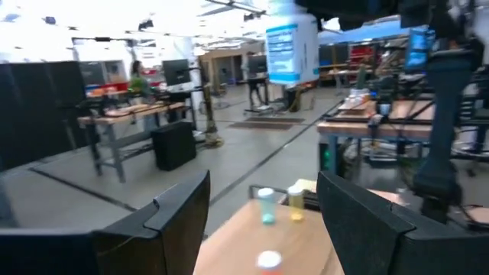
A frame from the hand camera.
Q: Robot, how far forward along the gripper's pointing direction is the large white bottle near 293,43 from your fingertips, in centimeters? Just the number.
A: 16.4
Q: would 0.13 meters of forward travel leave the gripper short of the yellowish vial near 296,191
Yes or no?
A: Yes.
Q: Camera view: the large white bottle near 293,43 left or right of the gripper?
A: right
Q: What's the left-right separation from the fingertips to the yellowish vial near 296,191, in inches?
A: 3.1 to the right
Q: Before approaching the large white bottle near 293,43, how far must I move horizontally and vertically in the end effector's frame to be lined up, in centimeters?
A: 3.5 to the right and 6.2 up
